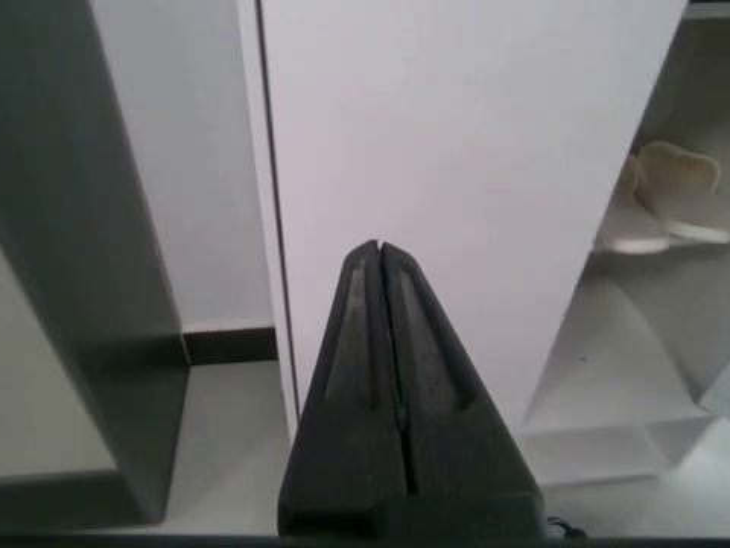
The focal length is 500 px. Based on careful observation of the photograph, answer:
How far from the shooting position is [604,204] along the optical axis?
0.328 m

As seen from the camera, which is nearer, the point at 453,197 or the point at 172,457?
the point at 453,197

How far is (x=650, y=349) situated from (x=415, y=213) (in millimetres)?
407

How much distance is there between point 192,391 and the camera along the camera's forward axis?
0.648m

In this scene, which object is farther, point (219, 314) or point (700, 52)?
point (219, 314)

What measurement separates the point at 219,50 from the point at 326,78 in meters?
0.258

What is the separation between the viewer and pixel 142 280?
1.678ft

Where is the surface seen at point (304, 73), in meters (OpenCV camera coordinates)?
(-0.030, -0.100, 0.247)

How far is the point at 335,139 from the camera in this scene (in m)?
0.271

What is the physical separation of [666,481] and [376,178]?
541mm

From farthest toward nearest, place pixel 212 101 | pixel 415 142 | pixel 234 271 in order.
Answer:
pixel 234 271, pixel 212 101, pixel 415 142

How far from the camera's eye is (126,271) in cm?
46.7

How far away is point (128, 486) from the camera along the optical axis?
457 millimetres

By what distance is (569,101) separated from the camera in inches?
10.99

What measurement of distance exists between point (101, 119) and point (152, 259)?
174mm

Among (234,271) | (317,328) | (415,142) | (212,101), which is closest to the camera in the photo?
(415,142)

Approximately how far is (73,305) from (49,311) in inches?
1.45

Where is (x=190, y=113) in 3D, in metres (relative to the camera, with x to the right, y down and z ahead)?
(-0.173, -0.159, 0.486)

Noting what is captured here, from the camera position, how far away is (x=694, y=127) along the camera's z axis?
0.517 m

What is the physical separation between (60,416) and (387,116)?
0.343m

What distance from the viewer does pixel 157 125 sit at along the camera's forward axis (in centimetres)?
48.9

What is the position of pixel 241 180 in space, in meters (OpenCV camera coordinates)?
(-0.136, -0.102, 0.537)

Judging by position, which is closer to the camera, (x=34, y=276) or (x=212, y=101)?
(x=34, y=276)
